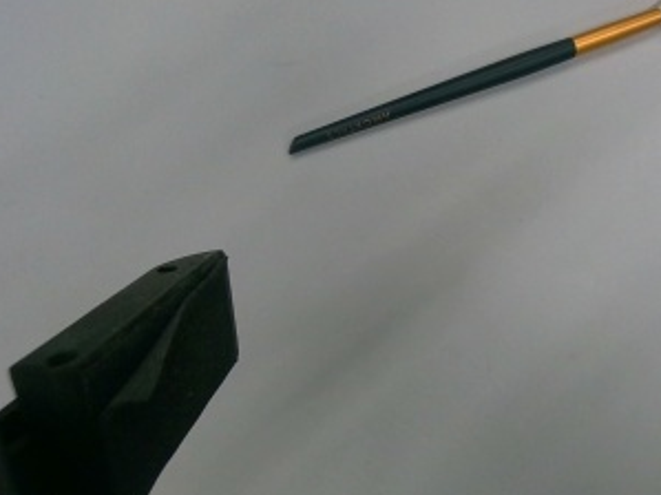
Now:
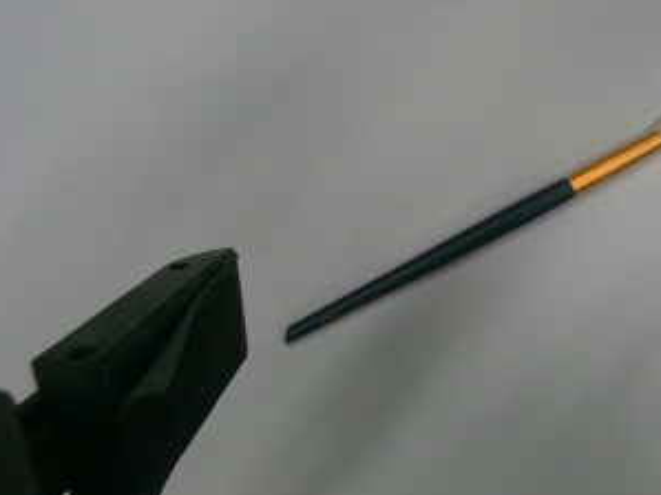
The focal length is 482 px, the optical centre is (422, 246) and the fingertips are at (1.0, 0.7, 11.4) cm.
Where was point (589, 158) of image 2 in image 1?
[592, 25]
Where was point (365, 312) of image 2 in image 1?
[369, 137]
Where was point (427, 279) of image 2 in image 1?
[432, 113]
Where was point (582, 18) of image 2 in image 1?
out of view
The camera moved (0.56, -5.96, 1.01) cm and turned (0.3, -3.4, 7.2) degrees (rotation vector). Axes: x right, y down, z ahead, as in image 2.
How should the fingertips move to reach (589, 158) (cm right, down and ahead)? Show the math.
Same point in image 1: (592, 25)
Lens distortion: small
Without the rotation = (592, 25) rotated by (-0.3, 3.4, -7.2) degrees = (595, 2)
Disparity in y = 2 - 158 = -156 px
Pixels from centre = 2 - 246 = -244 px
Depth = (focal length × move down - pixels from centre × move ahead) / disparity = (482 × (-5.96) - (-244) × 1.01) / (-156) = (-2872.72 - (-246.44)) / (-156) = -2626.28 / (-156) = 16.8 cm
Right of the camera = (x - centre x) × depth / focal length = (589 - 422) × 16.8 / 482 = 5.8 cm
Down from the camera = (y - centre y) × depth / focal length = (158 - 246) × 16.8 / 482 = -3.1 cm
From the fingertips = (right, down, depth) - fingertips = (5.8, -3.1, 16.8) - (1.0, 0.7, 11.4) = (4.8, -3.8, 5.4) cm
Is that point where the fingertips would close? no
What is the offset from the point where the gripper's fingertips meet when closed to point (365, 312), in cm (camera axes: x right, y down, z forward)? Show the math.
Same point in image 1: (369, 137)
Lens distortion: small
Without the rotation = (369, 137) rotated by (-0.3, 3.4, -7.2) degrees = (385, 146)
Disparity in y = 146 - 312 = -166 px
Pixels from centre = 146 - 246 = -100 px
Depth = (focal length × move down - pixels from centre × move ahead) / disparity = (482 × (-5.96) - (-100) × 1.01) / (-166) = (-2872.72 - (-101)) / (-166) = -2771.72 / (-166) = 16.7 cm
Right of the camera = (x - centre x) × depth / focal length = (365 - 422) × 16.7 / 482 = -2.0 cm
Down from the camera = (y - centre y) × depth / focal length = (312 - 246) × 16.7 / 482 = 2.3 cm
From the fingertips = (right, down, depth) - fingertips = (-2.0, 2.3, 16.7) - (1.0, 0.7, 11.4) = (-3.0, 1.6, 5.3) cm
Is that point where the fingertips would close? no
